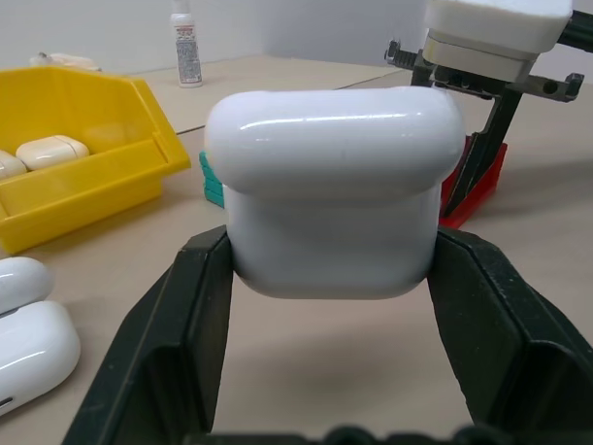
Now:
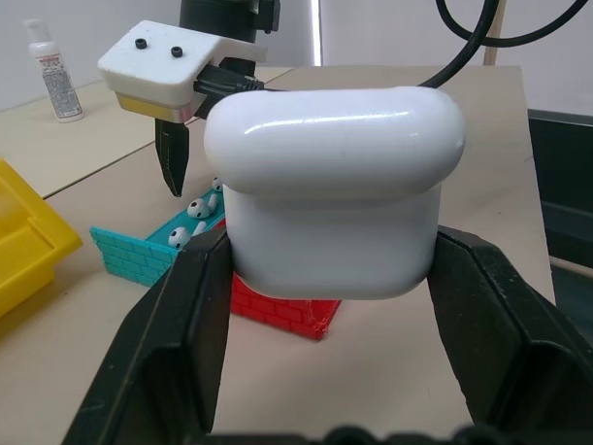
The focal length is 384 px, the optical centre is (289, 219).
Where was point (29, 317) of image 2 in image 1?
[135, 218]
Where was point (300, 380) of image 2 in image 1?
[371, 314]
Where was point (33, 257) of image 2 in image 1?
[150, 165]
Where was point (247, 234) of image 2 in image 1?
moved
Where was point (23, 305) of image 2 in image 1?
[132, 209]
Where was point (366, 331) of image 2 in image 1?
hidden
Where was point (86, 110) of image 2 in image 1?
[205, 80]
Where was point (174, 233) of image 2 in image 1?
hidden
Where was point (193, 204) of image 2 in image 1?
hidden
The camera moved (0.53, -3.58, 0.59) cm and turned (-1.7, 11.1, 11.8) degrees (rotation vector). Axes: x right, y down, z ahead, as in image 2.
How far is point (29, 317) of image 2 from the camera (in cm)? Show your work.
Match in image 1: (135, 218)
Lens distortion: small
Corrected for the turn = (135, 218) rotated by (1.7, -11.1, -11.8) degrees = (43, 249)
Parallax in y = 249 − 317 = -68 px
Pixels from centre = 249 − 219 = 30 px
Depth = (focal length × move down − pixels from centre × move ahead) ÷ parallax = (384 × (-3.58) − 30 × 0.59) ÷ (-68) = (-1374.72 − 17.7) ÷ (-68) = -1392.42 ÷ (-68) = 20.5 cm
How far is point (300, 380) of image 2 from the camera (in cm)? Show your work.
Match in image 1: (371, 314)
Lens distortion: small
Corrected for the turn = (371, 314) rotated by (1.7, -11.1, -11.8) degrees = (311, 289)
Parallax in y = 289 − 380 = -91 px
Pixels from centre = 289 − 219 = 70 px
Depth = (focal length × move down − pixels from centre × move ahead) ÷ parallax = (384 × (-3.58) − 70 × 0.59) ÷ (-91) = (-1374.72 − 41.3) ÷ (-91) = -1416.02 ÷ (-91) = 15.6 cm
